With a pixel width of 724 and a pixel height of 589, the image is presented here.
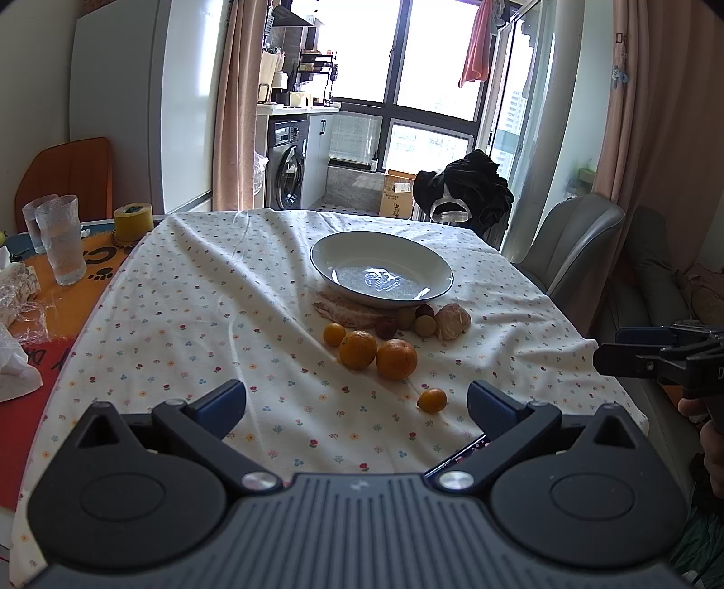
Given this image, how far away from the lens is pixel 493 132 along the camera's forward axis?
2.05 m

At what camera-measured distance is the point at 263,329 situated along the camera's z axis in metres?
0.38

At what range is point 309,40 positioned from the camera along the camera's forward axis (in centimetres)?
236.5

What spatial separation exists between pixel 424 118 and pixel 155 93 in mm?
2422

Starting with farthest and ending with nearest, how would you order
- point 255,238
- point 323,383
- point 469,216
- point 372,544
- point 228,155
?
point 469,216 → point 228,155 → point 255,238 → point 323,383 → point 372,544

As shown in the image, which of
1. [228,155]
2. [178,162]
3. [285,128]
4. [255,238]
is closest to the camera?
[255,238]

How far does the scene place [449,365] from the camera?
1.197 feet

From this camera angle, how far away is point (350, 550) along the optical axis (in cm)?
4.2

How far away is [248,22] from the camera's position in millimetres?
959

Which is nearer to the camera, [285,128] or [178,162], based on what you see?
[178,162]

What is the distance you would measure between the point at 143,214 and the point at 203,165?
77.3 centimetres

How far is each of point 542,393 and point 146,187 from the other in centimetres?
120.6

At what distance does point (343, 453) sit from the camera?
259mm

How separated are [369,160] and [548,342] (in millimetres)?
2863

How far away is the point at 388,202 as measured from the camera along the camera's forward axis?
2663 millimetres

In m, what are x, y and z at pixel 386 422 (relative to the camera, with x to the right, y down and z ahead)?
(0.026, 0.110, 0.294)

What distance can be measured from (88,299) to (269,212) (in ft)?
1.33

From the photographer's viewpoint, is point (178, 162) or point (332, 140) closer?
point (178, 162)

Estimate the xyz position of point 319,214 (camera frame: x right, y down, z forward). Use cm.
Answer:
(-8.2, -18.6, 70.1)

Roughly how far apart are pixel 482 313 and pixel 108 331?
1.643 ft

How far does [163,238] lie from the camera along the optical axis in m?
0.52

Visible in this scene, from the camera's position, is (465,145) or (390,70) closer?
(390,70)

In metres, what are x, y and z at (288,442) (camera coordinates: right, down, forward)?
(-0.058, 0.117, 0.259)
